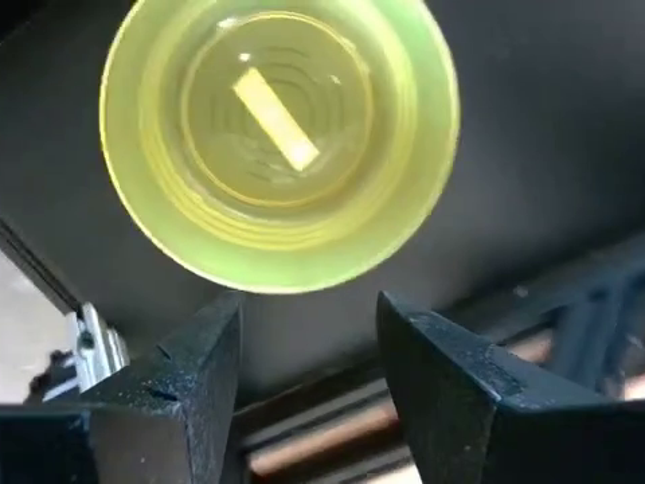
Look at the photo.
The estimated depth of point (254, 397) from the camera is 24.7 cm.
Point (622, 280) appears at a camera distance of 22.1 cm.
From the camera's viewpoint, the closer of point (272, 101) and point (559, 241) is point (272, 101).
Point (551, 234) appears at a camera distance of 22.3 cm.
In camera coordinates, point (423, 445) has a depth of 8.4 cm.
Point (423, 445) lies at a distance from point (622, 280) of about 18.6 cm.
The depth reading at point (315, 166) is 18.5 cm.
